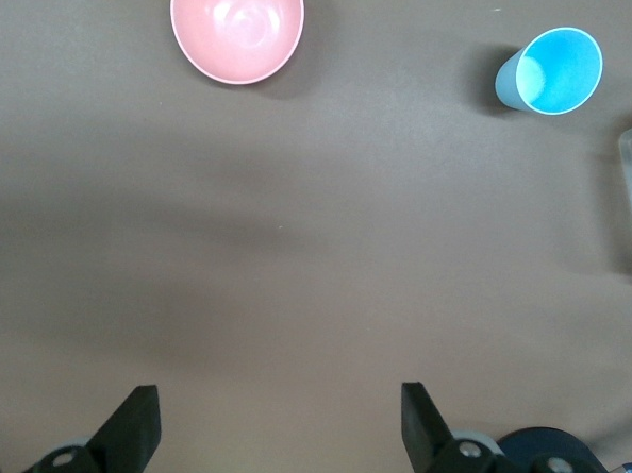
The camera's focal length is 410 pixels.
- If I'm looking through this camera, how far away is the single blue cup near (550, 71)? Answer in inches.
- Depth: 17.5 inches.
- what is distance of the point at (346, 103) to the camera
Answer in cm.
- 47.3 centimetres.
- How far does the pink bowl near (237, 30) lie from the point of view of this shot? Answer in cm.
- 44.8 centimetres.
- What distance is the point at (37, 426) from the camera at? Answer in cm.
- Somewhere near 60.7 centimetres.
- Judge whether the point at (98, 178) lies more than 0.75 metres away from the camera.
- No
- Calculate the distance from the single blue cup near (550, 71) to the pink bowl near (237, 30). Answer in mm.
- Just about 342 millimetres.
